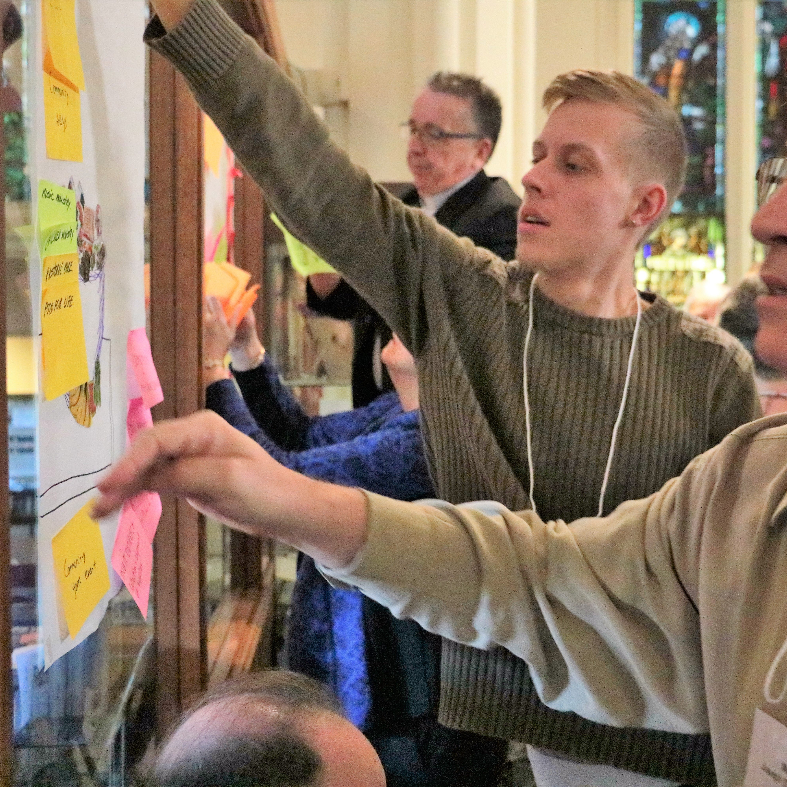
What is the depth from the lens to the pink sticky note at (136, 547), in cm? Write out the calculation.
Edge pixels: (158, 495), (142, 615)
True size across the view ≈ 15.0 cm
Size in the image = √((158 - 142)² + (615 - 495)²) = 121 px
Focal length ≈ 1090 px
Distance = focal length × true size / size in the image = 1090 × 15.0 / 121 = 135.1 cm
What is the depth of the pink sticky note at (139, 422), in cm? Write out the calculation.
Edge pixels: (130, 399), (134, 439)
True size across the view ≈ 5.0 cm
Size in the image = √((134 - 130)² + (439 - 399)²) = 40 px
Distance = focal length × true size / size in the image = 1090 × 5.0 / 40 = 136.2 cm
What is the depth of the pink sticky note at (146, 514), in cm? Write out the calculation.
Edge pixels: (131, 498), (153, 539)
True size across the view ≈ 6.2 cm
Size in the image = √((153 - 131)² + (539 - 498)²) = 47 px
Distance = focal length × true size / size in the image = 1090 × 6.2 / 47 = 143.8 cm
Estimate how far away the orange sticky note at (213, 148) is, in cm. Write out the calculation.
Edge pixels: (212, 121), (213, 174)
True size across the view ≈ 11.2 cm
Size in the image = √((213 - 212)² + (174 - 121)²) = 53 px
Distance = focal length × true size / size in the image = 1090 × 11.2 / 53 = 230.3 cm
